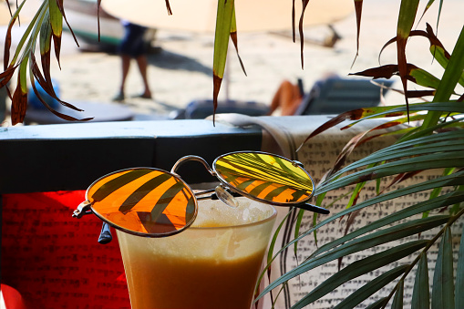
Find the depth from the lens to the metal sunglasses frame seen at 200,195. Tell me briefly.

50.3 centimeters.

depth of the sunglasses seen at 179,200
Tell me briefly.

Roughly 46.5 centimeters from the viewpoint.

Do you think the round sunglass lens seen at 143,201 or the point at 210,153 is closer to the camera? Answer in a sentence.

It looks like the round sunglass lens seen at 143,201 is nearer.

